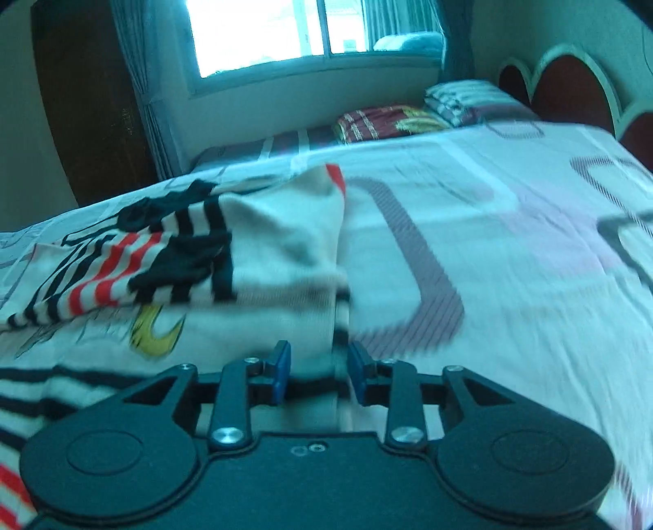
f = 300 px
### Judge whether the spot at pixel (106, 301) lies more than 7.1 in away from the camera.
Yes

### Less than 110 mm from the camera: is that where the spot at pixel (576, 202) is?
No

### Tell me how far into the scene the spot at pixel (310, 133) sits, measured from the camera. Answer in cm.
Roughly 165.2 cm

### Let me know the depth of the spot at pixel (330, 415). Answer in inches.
Roughly 5.7 in

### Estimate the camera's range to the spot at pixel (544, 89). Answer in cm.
Roughly 105.4 cm

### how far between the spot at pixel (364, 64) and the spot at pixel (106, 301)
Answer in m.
Roughly 1.912 m

